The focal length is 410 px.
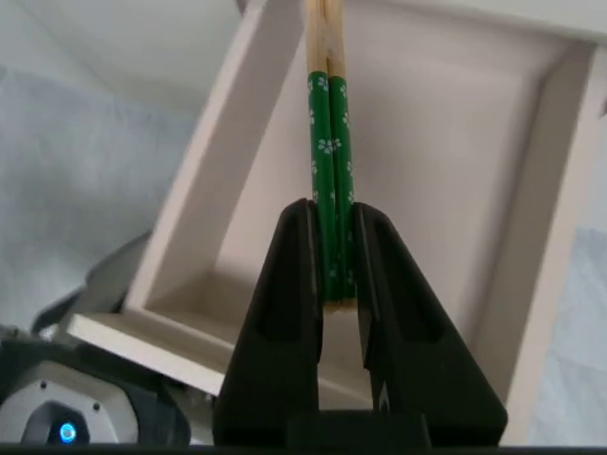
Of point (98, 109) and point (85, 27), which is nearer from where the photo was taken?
point (85, 27)

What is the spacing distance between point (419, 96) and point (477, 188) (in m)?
0.137

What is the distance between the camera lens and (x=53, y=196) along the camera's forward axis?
1.003m

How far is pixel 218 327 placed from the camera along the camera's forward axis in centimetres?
44.1

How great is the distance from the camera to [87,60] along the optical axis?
704mm

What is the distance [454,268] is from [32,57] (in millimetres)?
840

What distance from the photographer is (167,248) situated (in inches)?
15.89

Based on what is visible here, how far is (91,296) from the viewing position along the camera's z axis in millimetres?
682

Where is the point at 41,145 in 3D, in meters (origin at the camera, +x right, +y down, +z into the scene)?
(-0.661, -0.206, 1.036)

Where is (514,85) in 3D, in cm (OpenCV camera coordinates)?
(25.5, -17.3, 49.9)

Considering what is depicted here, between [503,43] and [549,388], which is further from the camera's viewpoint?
[549,388]

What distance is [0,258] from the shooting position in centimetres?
100.0

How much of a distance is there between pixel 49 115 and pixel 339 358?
0.998m

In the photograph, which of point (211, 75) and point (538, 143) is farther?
point (211, 75)

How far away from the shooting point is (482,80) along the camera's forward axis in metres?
0.508

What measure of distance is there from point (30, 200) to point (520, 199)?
1065 mm

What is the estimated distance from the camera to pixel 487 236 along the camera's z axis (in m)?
0.484
